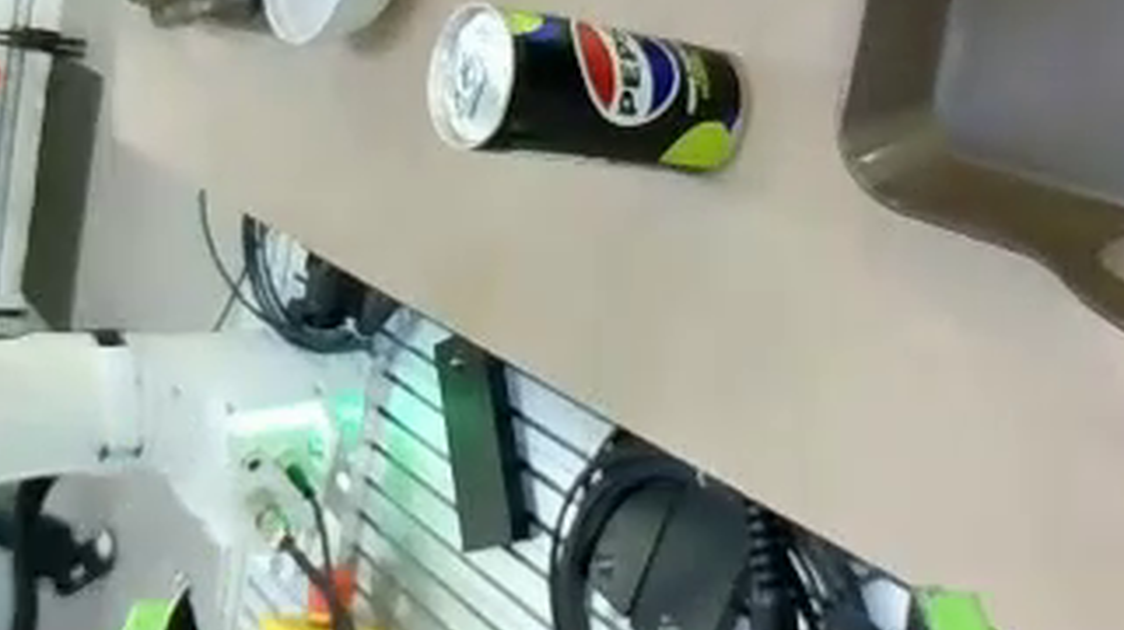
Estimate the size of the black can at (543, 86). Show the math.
True size ≈ 12.0 cm
Edge pixels: (433, 70), (741, 116)
Size in the image = √((741 − 433)² + (116 − 70)²) = 311 px
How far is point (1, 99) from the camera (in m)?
4.165
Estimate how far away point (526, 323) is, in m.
0.594
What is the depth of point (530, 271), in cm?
59.5
